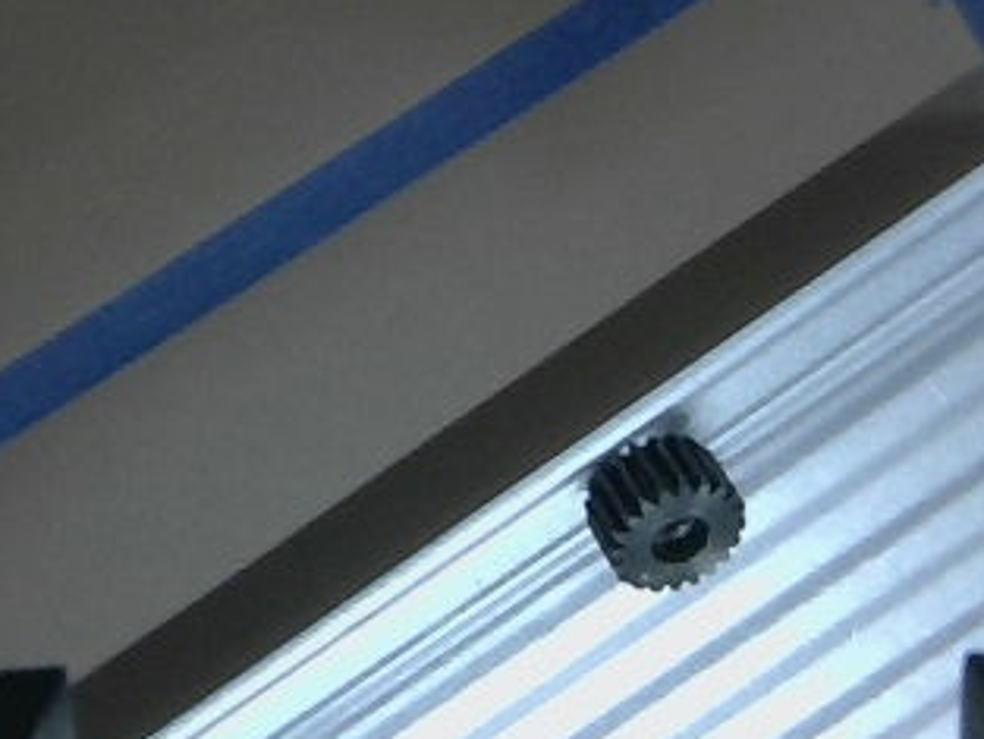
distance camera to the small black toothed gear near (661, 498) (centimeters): 21
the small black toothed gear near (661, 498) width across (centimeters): 2
